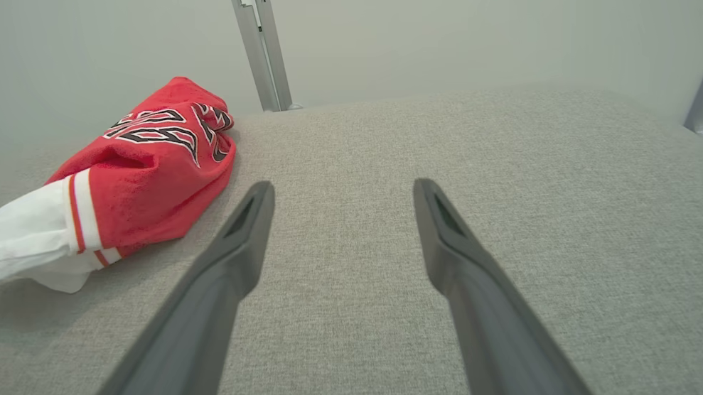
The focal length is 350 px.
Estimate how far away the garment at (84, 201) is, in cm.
24.5
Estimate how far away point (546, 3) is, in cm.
68.0
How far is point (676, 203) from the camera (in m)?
0.249
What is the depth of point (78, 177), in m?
0.226
